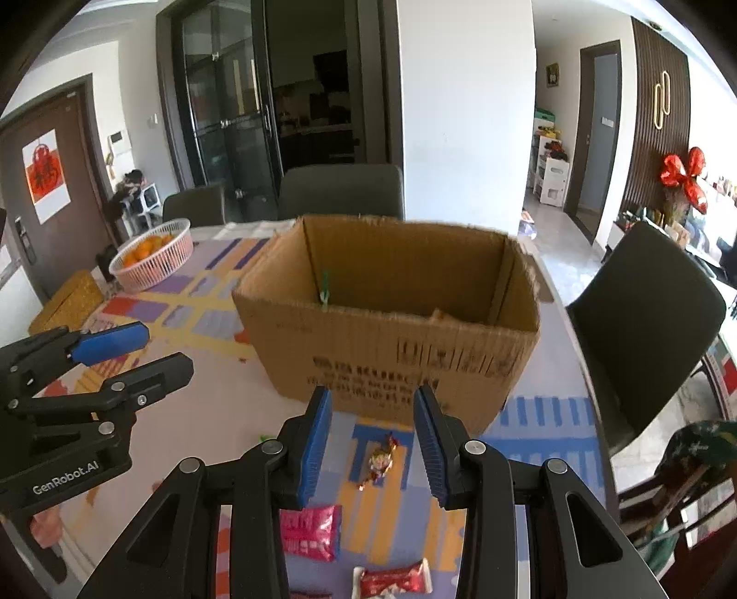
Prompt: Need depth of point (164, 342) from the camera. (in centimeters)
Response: Around 37.9 centimeters.

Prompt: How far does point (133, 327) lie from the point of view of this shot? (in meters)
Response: 0.135 meters or so.

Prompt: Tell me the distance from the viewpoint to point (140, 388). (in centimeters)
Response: Maybe 9.4 centimeters.

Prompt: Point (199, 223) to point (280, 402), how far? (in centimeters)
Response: Approximately 79.0 centimeters.

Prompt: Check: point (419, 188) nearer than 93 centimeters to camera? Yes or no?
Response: No

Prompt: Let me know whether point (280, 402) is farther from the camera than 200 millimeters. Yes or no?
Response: Yes

